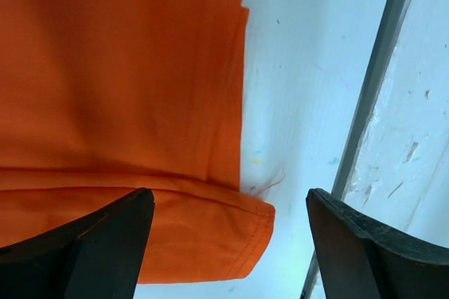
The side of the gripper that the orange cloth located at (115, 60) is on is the left.
